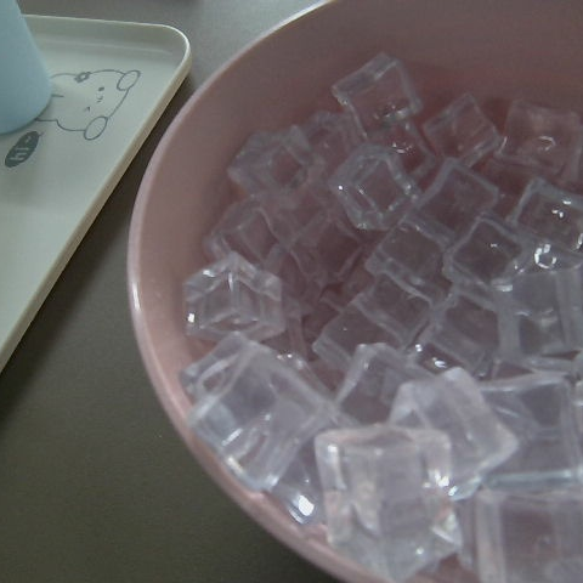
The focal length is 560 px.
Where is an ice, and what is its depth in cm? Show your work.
Location: (383, 473)
Opposite edges: (325, 511), (447, 495)
Size in the image = √((447 - 325)² + (511 - 495)²) = 123 px
True size ≈ 2.8 cm
Distance = focal length · true size / size in the image = 560 · 2.8 / 123 = 12.7 cm
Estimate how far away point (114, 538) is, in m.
0.213
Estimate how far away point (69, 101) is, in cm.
34.6
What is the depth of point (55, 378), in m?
0.253
